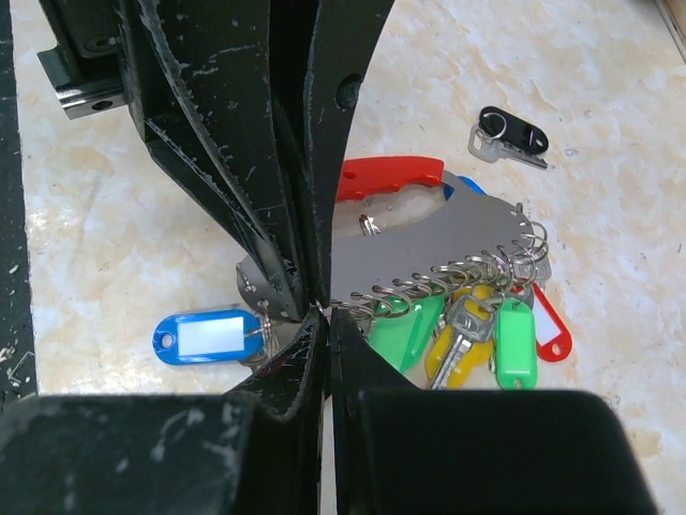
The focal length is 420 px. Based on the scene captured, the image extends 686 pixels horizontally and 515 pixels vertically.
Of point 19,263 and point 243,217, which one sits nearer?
point 243,217

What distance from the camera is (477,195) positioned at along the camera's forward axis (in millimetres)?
227

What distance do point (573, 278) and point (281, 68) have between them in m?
0.218

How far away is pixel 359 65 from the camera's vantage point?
94mm

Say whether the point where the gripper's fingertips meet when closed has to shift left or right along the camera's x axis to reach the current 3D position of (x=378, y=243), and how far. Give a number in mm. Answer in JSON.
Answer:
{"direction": "right", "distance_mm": 20}

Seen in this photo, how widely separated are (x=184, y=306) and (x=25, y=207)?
0.291 ft

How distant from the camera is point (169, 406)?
0.109 feet

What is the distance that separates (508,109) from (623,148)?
0.085 m

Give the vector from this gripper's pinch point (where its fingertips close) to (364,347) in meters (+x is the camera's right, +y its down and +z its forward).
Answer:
(0.009, 0.002, -0.043)

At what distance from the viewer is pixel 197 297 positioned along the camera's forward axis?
0.647 ft

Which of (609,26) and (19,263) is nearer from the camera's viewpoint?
(19,263)

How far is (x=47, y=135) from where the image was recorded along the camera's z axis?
207 millimetres

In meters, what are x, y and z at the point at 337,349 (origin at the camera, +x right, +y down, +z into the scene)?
(-0.001, 0.022, 0.104)

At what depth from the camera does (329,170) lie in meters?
0.112

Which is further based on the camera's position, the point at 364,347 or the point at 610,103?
the point at 610,103

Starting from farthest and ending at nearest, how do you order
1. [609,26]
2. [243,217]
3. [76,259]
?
[609,26] > [76,259] > [243,217]

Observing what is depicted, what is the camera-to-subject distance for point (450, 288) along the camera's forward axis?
0.195 m

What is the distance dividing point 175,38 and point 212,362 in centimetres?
14.8

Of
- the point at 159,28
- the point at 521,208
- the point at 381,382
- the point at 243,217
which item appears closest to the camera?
the point at 159,28

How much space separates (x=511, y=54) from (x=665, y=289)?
181 millimetres

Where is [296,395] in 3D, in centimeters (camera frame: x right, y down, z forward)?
(-0.8, 2.4, 7.5)

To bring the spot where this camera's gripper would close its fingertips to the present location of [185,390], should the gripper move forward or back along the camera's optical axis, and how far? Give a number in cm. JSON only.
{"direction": "forward", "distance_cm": 3.6}

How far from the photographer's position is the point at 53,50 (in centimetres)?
11.5

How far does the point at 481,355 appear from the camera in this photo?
213 millimetres

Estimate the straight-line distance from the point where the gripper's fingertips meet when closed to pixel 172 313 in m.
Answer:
0.087

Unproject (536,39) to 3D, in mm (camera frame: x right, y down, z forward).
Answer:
(138, -158, 295)

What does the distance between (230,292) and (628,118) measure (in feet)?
0.956
